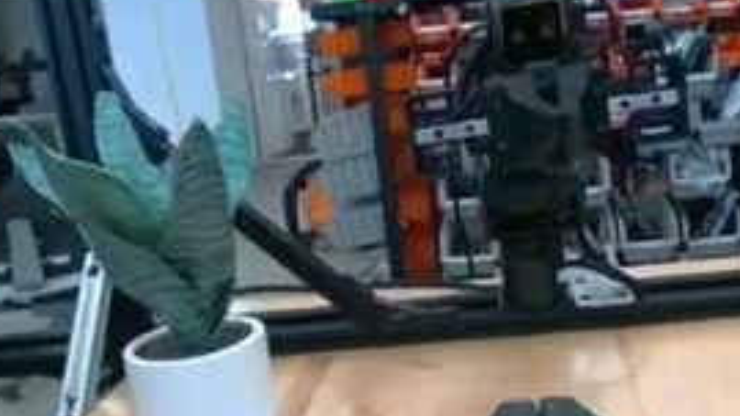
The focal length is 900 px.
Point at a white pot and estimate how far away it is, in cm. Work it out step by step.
Position in the image: (202, 398)
Opposite edges: (134, 405), (272, 383)
Size in pixels = √((272 - 134)² + (405 - 383)²) = 140 px
Physical size ≈ 8.9 cm
Distance from the camera = focal length × physical size / size in pixels = 900 × 8.9 / 140 = 57.2 cm
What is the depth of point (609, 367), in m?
0.668
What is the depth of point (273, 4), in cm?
499.2
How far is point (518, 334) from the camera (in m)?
0.764
